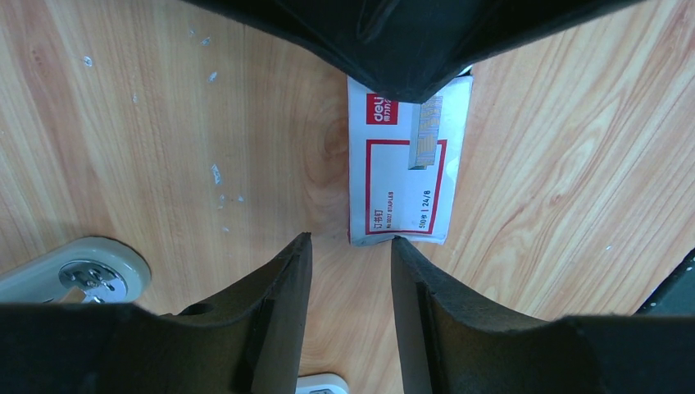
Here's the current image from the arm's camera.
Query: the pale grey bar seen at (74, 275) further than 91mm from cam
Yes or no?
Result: Yes
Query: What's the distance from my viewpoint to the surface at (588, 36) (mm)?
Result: Approximately 110mm
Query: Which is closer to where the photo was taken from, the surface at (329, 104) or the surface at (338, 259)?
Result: The surface at (329, 104)
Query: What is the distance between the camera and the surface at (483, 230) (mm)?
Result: Approximately 153mm
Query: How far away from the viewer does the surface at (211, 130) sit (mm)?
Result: Approximately 128mm
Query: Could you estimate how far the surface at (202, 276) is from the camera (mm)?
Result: Approximately 169mm
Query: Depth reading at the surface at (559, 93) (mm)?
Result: Approximately 120mm
